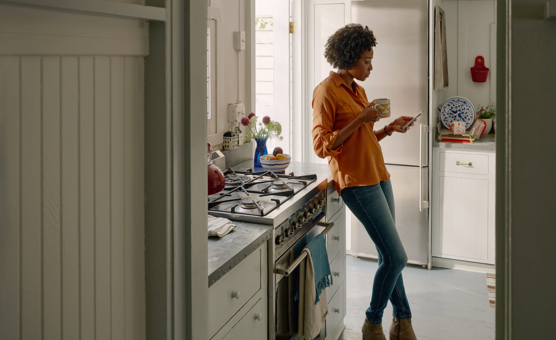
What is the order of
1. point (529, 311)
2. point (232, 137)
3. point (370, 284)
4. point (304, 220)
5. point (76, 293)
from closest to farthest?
point (529, 311)
point (76, 293)
point (304, 220)
point (232, 137)
point (370, 284)

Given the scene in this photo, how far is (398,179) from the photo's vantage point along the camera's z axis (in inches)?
150

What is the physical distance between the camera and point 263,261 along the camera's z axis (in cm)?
184

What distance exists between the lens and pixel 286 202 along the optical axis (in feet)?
6.91

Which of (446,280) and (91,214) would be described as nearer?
(91,214)

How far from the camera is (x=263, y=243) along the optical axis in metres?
1.82

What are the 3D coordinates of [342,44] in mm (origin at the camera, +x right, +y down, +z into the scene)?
(317, -619, 2479)

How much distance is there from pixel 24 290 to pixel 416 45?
3.24 metres

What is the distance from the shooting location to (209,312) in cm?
147

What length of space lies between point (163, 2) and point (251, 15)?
2052mm

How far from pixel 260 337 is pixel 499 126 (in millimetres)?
1272

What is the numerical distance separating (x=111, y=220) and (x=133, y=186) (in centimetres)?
10

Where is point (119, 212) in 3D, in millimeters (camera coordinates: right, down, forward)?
(-354, 94, 1121)

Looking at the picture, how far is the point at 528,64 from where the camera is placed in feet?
2.71

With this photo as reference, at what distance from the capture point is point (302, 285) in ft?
7.08

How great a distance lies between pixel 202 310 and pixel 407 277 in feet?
8.80

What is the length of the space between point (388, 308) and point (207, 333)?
2180mm

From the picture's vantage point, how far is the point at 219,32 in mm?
2738

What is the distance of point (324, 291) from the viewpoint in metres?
2.34

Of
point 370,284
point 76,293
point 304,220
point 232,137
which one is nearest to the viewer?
point 76,293

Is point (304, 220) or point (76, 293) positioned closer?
point (76, 293)

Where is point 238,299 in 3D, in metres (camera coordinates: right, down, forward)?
(-0.13, 0.42, 1.65)

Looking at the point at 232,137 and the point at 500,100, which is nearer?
the point at 500,100
